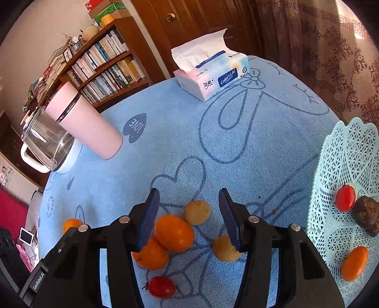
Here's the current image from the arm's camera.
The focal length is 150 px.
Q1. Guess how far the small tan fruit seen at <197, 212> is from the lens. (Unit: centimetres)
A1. About 13.1 cm.

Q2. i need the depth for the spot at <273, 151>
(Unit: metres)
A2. Roughly 0.154 m from the viewpoint.

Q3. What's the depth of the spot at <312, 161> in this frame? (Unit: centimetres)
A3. 12.7 cm or so.

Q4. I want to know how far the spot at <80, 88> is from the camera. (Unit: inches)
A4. The spot at <80, 88> sits about 38.6 in away.

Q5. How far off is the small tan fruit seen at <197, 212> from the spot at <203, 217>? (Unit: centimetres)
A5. Close to 0.8 cm.

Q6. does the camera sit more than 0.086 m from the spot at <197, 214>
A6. Yes

